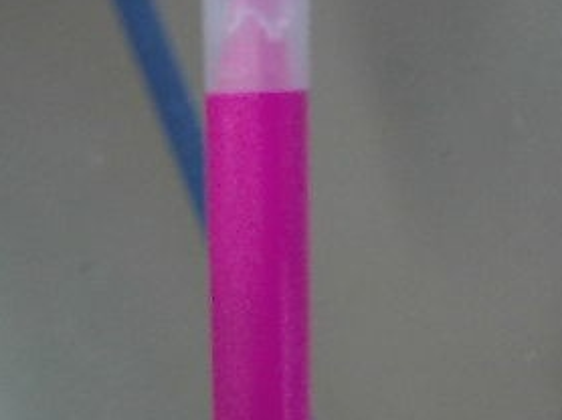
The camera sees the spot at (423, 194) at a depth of 0.28 m.
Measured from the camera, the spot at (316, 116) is 0.27 m away.
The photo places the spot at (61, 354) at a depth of 0.28 m.
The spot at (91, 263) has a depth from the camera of 0.27 m.
